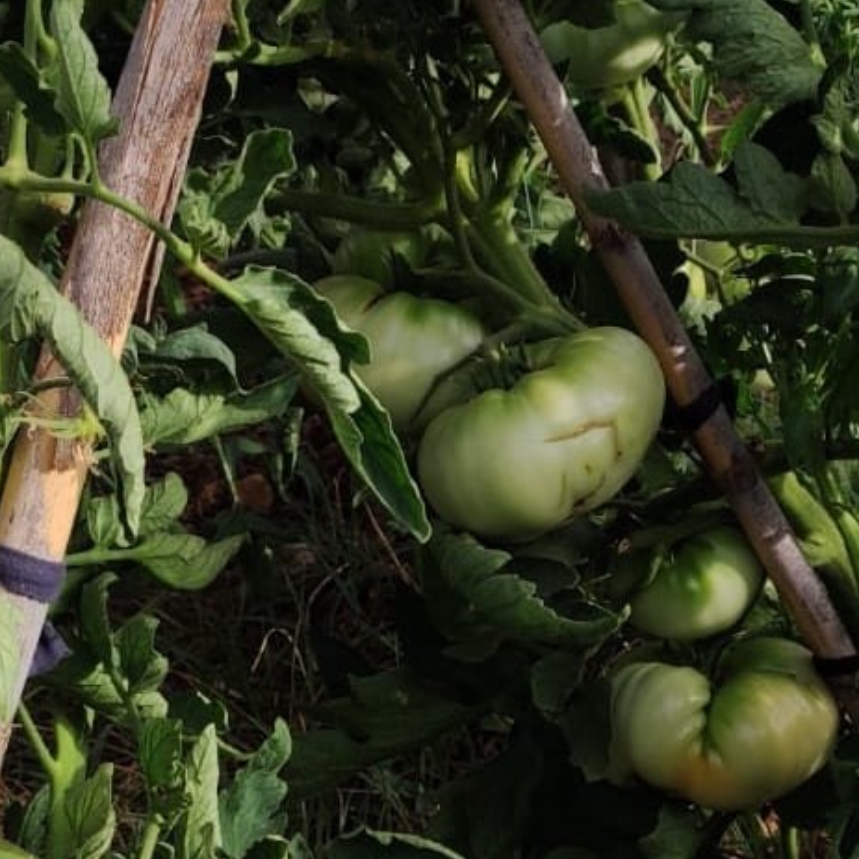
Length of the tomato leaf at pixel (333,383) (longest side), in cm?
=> I make the tomato leaf at pixel (333,383) about 10.7 centimetres.
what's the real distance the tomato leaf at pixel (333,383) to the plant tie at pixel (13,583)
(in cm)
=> Straight line: 13.4 centimetres.
